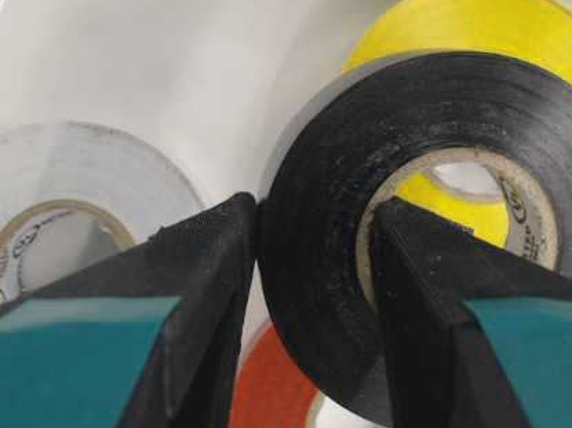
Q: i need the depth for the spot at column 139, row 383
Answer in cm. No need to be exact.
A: 9 centimetres.
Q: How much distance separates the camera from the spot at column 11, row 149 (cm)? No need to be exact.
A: Looks like 21 centimetres.
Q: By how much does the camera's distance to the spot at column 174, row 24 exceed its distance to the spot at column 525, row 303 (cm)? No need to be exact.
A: I'd say 13 centimetres.
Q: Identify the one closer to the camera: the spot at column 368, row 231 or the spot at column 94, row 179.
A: Should be the spot at column 368, row 231.
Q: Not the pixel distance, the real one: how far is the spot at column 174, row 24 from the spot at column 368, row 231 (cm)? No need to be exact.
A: I get 11 centimetres.
